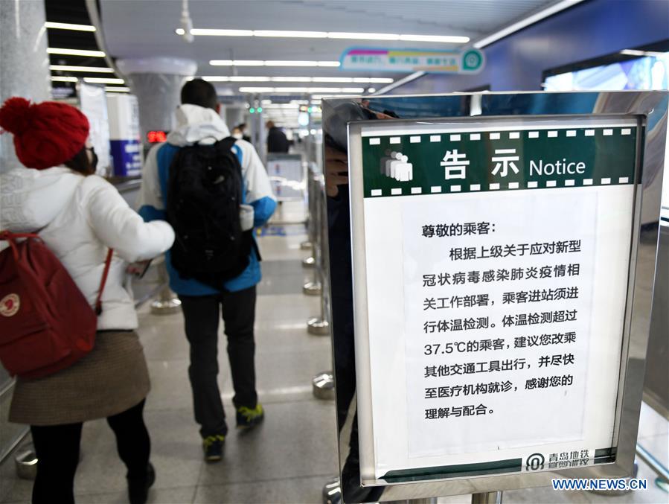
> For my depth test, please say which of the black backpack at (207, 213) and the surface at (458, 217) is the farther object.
Comparing the black backpack at (207, 213) with the surface at (458, 217), the object at greater depth is the black backpack at (207, 213).
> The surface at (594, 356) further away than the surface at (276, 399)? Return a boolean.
false
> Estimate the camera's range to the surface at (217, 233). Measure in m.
Measured from the camera, the surface at (217, 233) is 2.64 m away.
